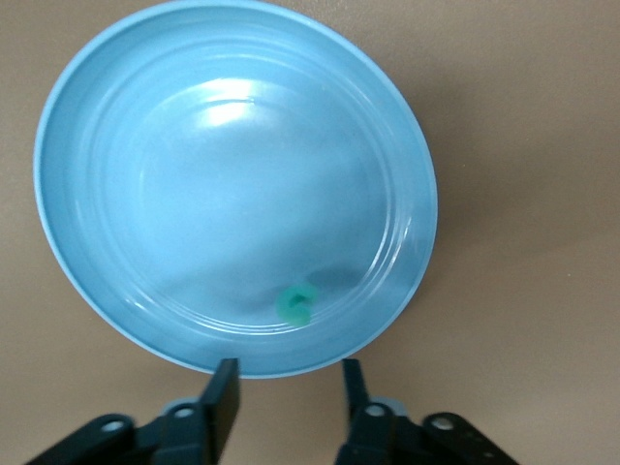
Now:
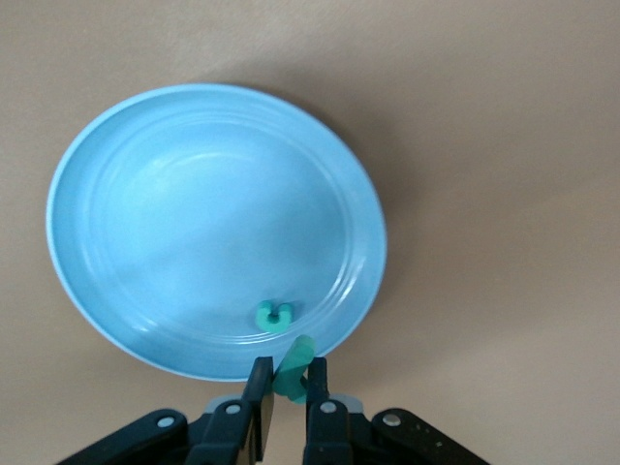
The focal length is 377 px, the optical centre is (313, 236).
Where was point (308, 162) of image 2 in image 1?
[349, 113]
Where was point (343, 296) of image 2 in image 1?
[379, 285]
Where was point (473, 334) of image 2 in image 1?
[529, 343]
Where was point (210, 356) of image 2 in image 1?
[218, 345]
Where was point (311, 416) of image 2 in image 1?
on the gripper
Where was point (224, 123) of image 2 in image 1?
[250, 59]
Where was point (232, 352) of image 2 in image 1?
[243, 343]
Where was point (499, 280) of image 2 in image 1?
[568, 278]
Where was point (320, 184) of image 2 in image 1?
[361, 143]
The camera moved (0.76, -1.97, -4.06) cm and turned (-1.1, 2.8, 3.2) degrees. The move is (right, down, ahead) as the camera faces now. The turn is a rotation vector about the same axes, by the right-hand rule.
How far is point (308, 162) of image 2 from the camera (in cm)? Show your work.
Match in image 1: (349, 113)
Lens distortion: small
With the camera's turn undone = (349, 113) rotated by (1.1, -2.8, -3.2) degrees = (324, 104)
Shift in y = 104 − 162 = -58 px
Pixels from centre = 104 − 236 = -132 px
Depth = (focal length × move down − pixels from centre × move ahead) ÷ shift = (377 × (-1.97) − (-132) × (-4.06)) ÷ (-58) = (-742.69 − 535.92) ÷ (-58) = -1278.61 ÷ (-58) = 22.0 cm
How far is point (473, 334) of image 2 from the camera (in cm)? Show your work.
Match in image 1: (529, 343)
Lens distortion: small
With the camera's turn undone = (529, 343) rotated by (1.1, -2.8, -3.2) degrees = (509, 321)
Shift in x = 509 − 473 = 36 px
Pixels from centre = 509 − 313 = 196 px
Depth = (focal length × move right − pixels from centre × move ahead) ÷ shift = (377 × 0.76 − 196 × (-4.06)) ÷ 36 = (286.52 − (-795.76)) ÷ 36 = 1082.28 ÷ 36 = 30.1 cm
